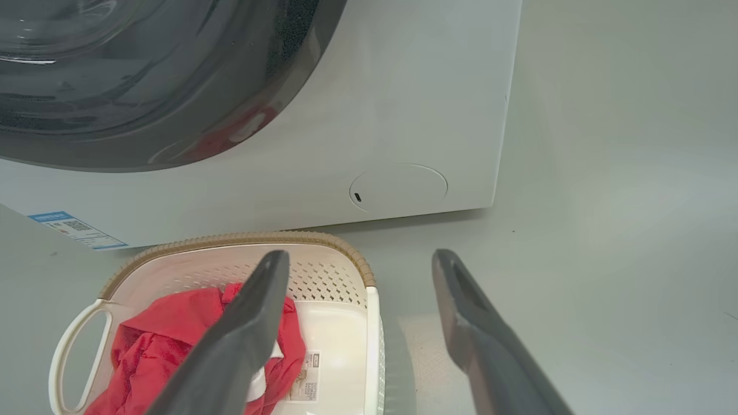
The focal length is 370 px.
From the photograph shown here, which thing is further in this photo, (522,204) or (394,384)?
(522,204)

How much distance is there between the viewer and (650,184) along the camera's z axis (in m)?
0.435

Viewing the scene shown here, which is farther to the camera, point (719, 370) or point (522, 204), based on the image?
point (522, 204)

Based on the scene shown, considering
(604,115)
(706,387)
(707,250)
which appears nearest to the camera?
(706,387)

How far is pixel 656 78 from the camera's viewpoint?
52.0cm

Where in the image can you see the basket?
[232, 238]

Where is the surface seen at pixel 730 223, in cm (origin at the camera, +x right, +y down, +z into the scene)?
(40.0, 1.6, 38.3)

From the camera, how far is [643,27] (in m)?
0.578

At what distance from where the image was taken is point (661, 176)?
0.437m

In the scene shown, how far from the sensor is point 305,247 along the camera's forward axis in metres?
0.351

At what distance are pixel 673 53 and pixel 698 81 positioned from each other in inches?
2.50

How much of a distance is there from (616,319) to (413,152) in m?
0.275

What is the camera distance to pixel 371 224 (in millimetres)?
512

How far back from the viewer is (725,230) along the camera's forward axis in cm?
38.1

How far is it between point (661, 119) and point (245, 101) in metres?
0.519

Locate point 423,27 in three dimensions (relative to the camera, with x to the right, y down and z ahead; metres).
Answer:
(0.036, -0.120, 0.258)

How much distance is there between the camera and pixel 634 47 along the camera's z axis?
562 mm

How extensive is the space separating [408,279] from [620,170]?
11.81 inches
